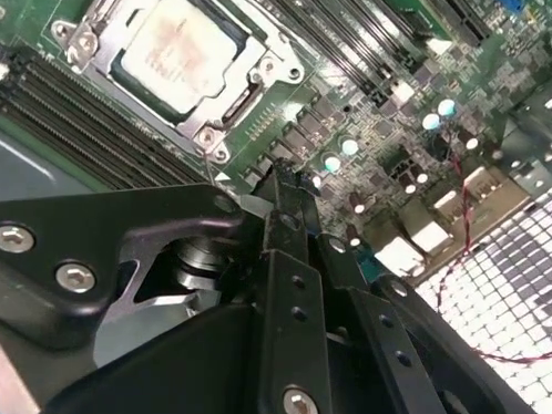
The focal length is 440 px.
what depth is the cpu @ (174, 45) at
Roughly 19.6 centimeters
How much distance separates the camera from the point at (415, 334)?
Roughly 10.5 centimeters
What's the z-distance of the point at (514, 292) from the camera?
Roughly 18.8 centimeters
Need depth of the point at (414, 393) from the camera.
Roughly 7.5 centimeters
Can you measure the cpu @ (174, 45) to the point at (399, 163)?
Roughly 12.3 centimeters
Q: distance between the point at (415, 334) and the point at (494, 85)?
Roughly 16.3 centimeters
